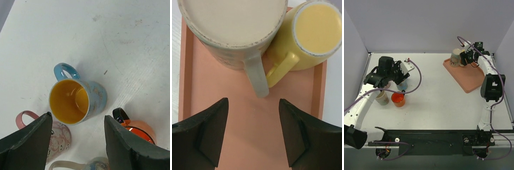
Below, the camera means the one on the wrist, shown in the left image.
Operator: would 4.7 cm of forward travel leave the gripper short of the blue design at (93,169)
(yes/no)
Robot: No.
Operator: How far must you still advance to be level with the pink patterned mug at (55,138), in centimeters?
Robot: 8.8 cm.
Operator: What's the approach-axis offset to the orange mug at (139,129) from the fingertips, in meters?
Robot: 0.064 m.
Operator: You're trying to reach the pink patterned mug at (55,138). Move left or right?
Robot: Left.
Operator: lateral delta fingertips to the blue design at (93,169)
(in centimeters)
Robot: Right by 2.6 cm.
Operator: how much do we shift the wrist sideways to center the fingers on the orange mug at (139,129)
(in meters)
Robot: Right by 0.102 m.
